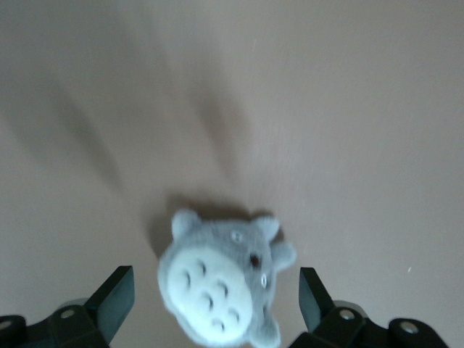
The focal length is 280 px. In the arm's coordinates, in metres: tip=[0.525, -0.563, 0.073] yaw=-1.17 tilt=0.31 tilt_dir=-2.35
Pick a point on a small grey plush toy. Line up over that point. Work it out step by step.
Small grey plush toy: pixel (220, 266)
Going straight down, the gripper lands at: (213, 250)
Error right in the image: about 0.004 m
Error up in the image: about -0.009 m
Image right, in the arm's axes = (cos(yaw), sin(yaw)) = (cos(-1.17), sin(-1.17)) = (0.390, -0.921)
Image up, in the arm's axes = (-sin(yaw), cos(yaw)) = (0.921, 0.390)
Move = error right * image right + error up * image up = 0.004 * (0.390, -0.921) + (-0.009) * (0.921, 0.390) = (-0.007, -0.007) m
Goal = tip + move = (0.525, -0.563) + (-0.007, -0.007) = (0.518, -0.570) m
Length of the move = sqrt((-0.007)^2 + (-0.007)^2) = 0.010 m
Lined up before moving (within 0.02 m)? 0.010 < 0.02, so yes
